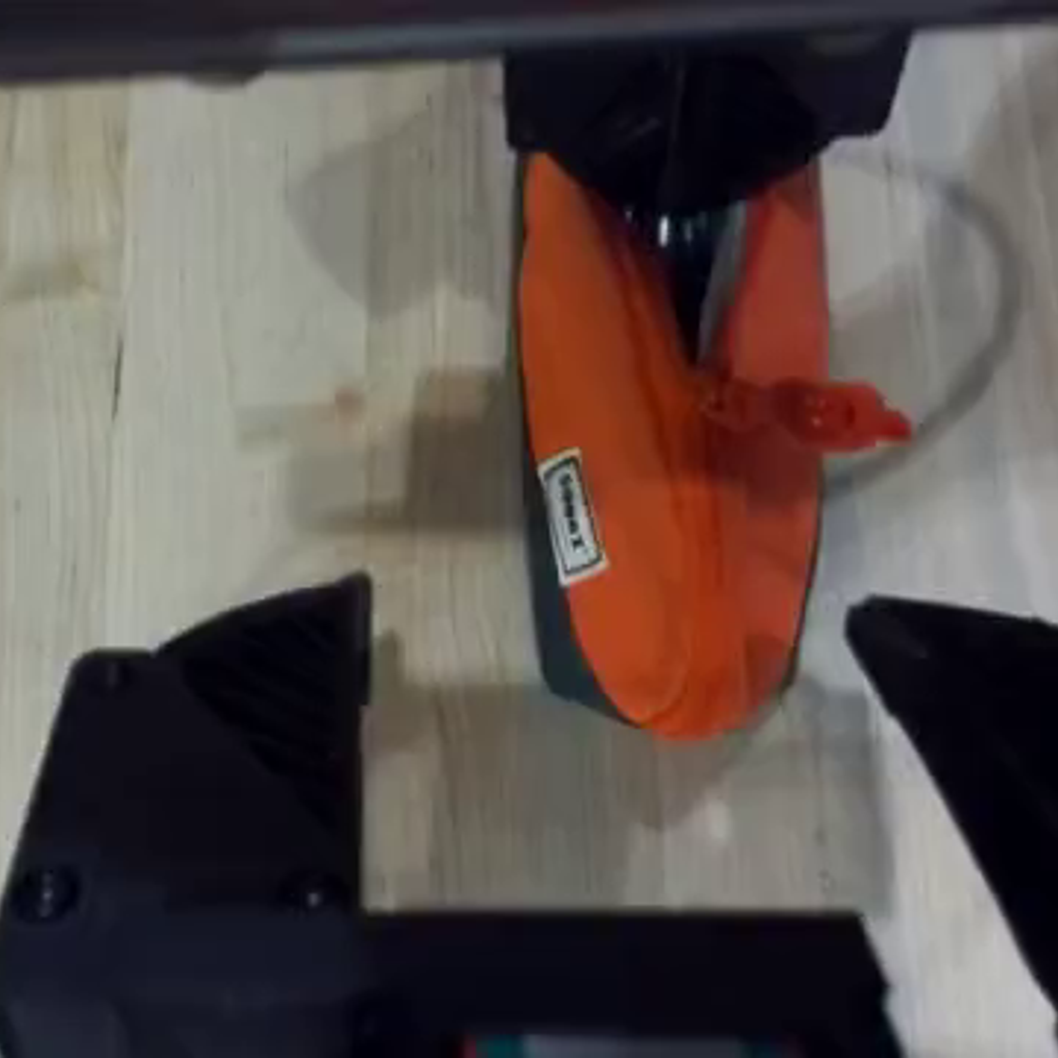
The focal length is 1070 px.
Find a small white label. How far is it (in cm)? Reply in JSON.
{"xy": [580, 556], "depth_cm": 30.9}
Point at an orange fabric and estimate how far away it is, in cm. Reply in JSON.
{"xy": [697, 486], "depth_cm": 26.1}
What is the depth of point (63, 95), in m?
0.417
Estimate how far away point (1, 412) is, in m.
0.390
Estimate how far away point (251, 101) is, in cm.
40.7
